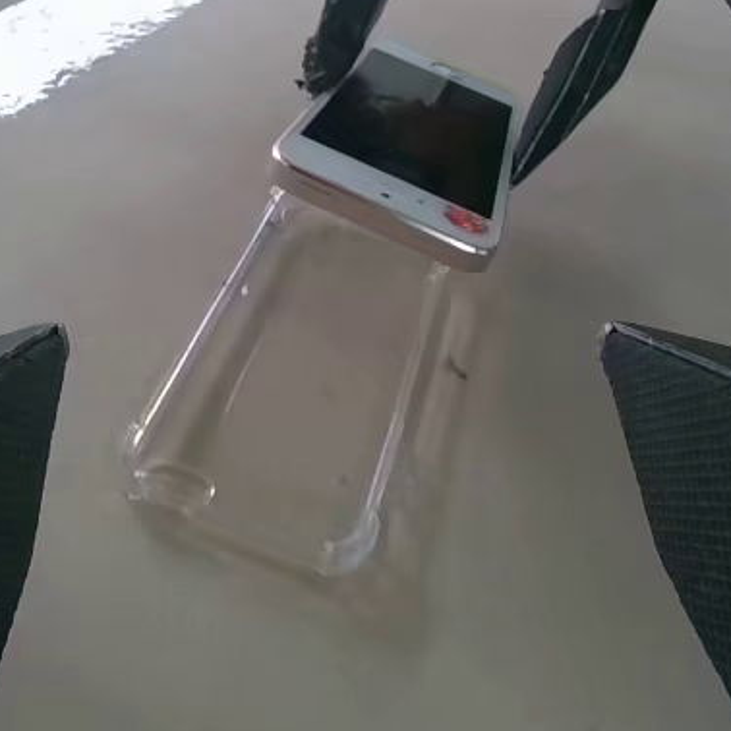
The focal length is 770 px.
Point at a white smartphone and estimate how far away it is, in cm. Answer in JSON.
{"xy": [405, 149], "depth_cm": 20.0}
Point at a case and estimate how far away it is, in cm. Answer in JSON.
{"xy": [271, 438], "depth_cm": 18.1}
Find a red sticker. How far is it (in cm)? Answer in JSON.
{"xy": [468, 221], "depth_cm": 18.1}
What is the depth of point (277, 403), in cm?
18.9
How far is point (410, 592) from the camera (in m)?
0.16
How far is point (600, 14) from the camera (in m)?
0.21
